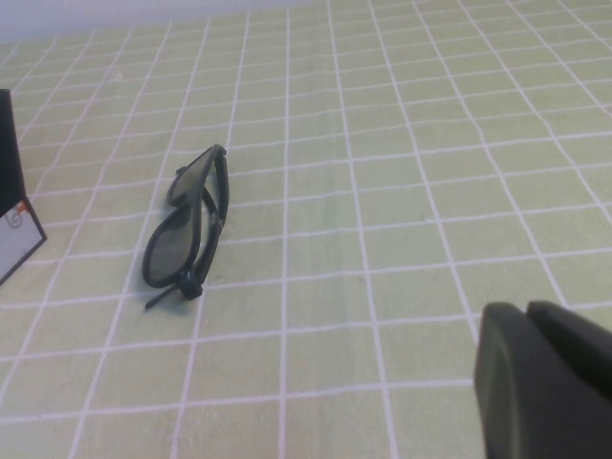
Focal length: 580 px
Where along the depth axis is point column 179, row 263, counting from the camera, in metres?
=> 0.334 m or so.
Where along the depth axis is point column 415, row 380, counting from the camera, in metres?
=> 0.278 m or so.
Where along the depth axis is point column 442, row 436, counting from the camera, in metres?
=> 0.254 m or so.
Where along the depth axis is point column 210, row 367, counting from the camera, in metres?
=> 0.297 m or so.
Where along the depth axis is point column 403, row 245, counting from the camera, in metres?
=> 0.353 m or so.
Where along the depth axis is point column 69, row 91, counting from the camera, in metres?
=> 0.590 m or so.
